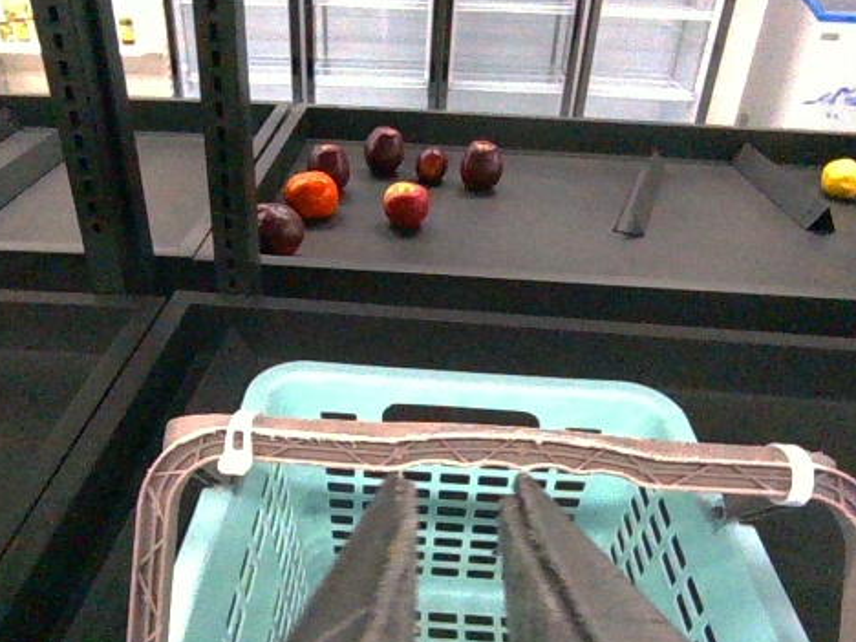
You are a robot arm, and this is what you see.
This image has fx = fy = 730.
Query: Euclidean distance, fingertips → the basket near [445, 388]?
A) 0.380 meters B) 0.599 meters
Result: A)
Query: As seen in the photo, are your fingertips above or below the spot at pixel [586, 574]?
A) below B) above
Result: B)
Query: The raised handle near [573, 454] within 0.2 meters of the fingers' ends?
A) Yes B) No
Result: A)
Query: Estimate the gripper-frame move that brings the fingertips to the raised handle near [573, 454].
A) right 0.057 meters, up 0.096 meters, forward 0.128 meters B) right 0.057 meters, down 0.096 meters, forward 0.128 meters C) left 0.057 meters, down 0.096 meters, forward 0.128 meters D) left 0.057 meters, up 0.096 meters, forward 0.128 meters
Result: B)
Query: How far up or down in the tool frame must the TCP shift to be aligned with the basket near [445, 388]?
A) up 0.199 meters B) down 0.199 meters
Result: B)
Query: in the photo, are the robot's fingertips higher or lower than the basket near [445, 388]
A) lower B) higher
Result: A)
